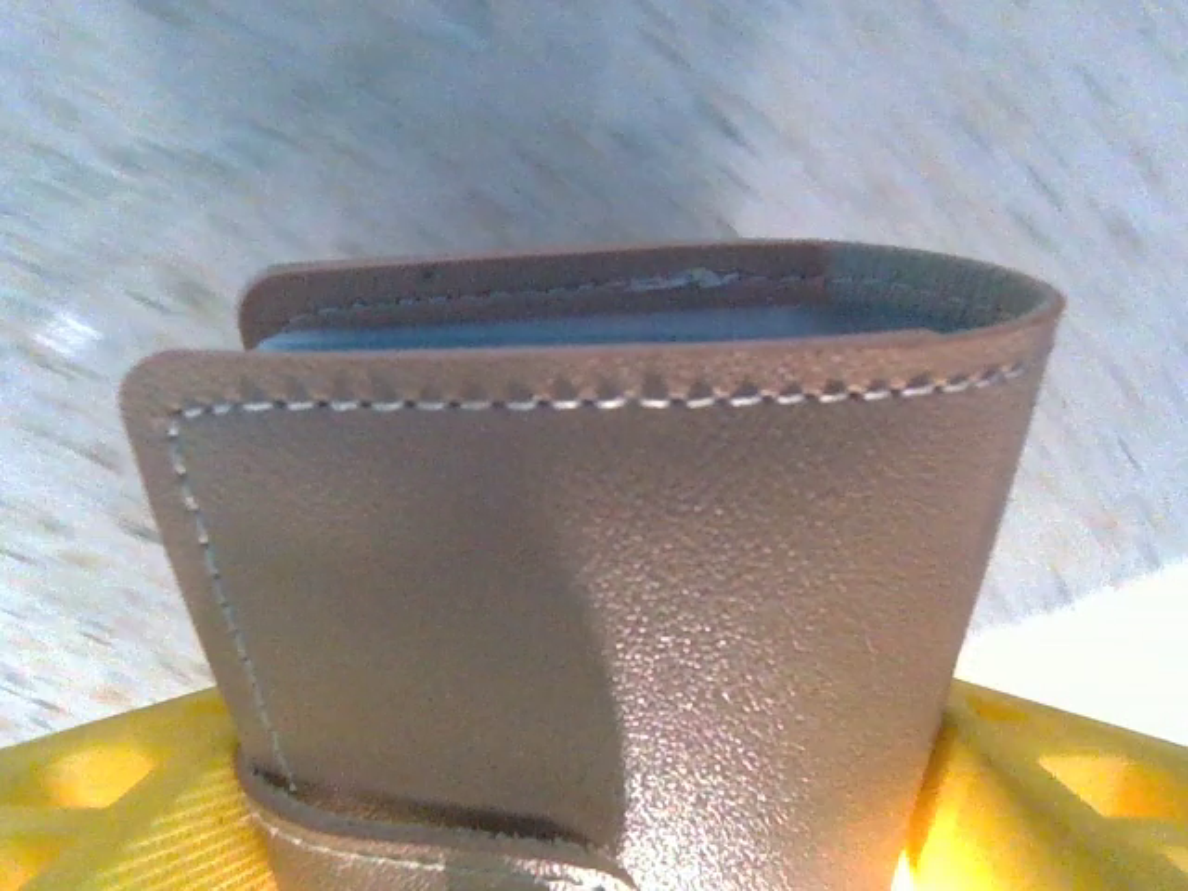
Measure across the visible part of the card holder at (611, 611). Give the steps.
Physical size ≈ 7.1 cm
Edge pixels: (173, 566), (986, 566)
Size in pixels = 986 - 173 = 813 px
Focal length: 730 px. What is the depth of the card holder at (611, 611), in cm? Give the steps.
Distance = focal length * physical size / size in pixels = 730 * 7.1 / 813 = 6.4 cm
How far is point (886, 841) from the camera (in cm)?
7.6
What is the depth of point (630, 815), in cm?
7.2
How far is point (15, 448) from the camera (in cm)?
9.7
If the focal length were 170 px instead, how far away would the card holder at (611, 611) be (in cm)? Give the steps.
Distance = focal length * physical size / size in pixels = 170 * 7.1 / 813 = 1.5 cm
